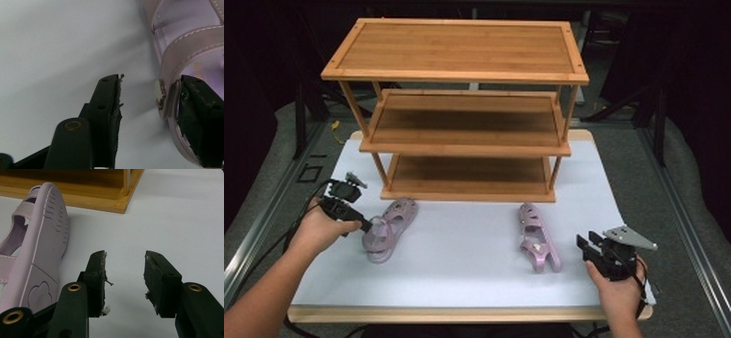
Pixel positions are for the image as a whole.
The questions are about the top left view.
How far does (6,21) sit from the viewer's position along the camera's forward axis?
0.165 meters

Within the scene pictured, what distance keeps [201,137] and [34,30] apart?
0.463ft

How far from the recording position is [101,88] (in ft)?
0.311

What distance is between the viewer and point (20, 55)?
16.6cm

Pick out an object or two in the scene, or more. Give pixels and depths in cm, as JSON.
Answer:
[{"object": "white bench", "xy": [14, 39], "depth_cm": 16.6}]

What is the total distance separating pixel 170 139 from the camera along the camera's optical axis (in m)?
0.163

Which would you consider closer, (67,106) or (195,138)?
(195,138)

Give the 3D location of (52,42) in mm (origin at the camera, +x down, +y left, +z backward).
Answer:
(-32, 45, -164)

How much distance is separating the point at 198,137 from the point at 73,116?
0.108m

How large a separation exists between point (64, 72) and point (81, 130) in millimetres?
101

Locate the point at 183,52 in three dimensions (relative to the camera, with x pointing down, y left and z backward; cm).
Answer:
(-1.3, -2.9, -8.2)

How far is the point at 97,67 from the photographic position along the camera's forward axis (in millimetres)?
163

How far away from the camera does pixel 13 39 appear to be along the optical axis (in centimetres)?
16.6

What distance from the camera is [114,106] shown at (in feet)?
0.289

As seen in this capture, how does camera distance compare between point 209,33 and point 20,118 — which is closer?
point 209,33

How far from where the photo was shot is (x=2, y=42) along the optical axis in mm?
166
